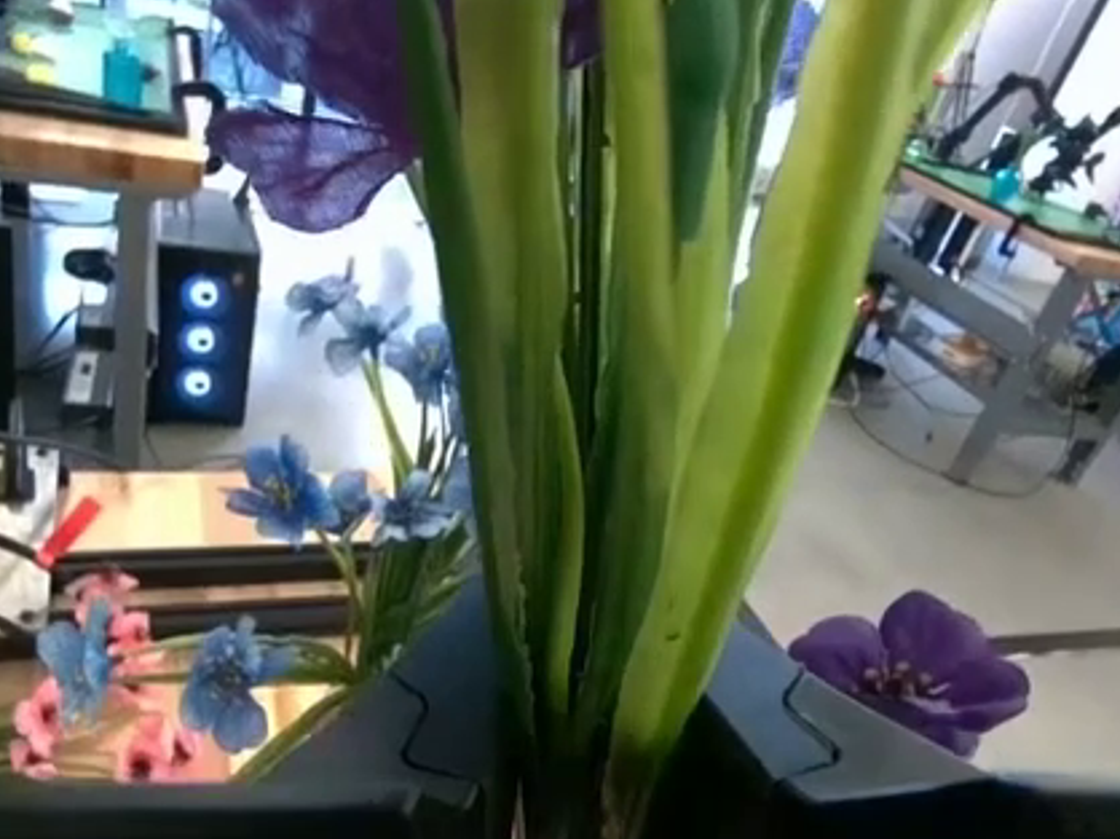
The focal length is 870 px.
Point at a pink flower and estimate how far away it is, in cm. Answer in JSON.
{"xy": [36, 711], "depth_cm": 43.0}
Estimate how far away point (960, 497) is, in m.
2.878
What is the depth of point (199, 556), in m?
0.581
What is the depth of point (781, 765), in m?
0.061
